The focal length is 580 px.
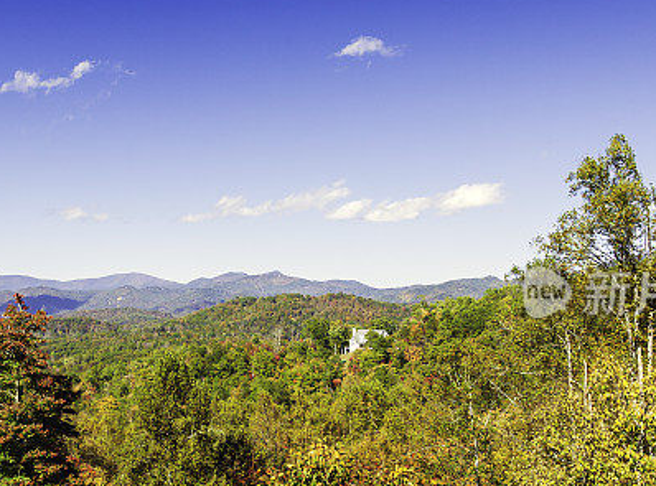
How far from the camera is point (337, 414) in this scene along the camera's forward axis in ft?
205

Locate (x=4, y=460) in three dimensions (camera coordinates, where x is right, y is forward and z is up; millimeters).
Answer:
(-12206, 19254, -8232)

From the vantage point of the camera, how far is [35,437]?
65.2ft

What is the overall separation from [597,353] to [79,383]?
81.5 ft

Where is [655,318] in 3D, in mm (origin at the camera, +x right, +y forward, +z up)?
(14042, 28226, -3613)

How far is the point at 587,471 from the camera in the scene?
1616 cm

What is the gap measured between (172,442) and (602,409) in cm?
3078

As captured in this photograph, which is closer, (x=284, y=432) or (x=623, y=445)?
(x=623, y=445)

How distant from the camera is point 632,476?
16.1 meters

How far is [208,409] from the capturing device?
142 feet

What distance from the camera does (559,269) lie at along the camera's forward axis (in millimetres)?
28552

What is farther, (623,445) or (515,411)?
(515,411)

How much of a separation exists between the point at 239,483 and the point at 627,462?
14.4 m

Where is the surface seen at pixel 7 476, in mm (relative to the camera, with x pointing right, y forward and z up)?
(-12078, 19220, -8854)

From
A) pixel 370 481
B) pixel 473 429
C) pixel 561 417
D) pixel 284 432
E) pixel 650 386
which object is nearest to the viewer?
pixel 370 481

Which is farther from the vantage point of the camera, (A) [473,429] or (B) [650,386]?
(A) [473,429]

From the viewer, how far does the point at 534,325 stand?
34085mm

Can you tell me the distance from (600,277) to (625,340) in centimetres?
431

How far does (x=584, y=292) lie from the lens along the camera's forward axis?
94.5ft

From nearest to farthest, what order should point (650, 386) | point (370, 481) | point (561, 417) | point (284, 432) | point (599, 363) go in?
point (370, 481), point (650, 386), point (561, 417), point (599, 363), point (284, 432)

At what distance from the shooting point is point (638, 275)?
26.9 m

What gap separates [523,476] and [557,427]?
2.39 m

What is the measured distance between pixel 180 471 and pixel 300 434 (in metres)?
20.2
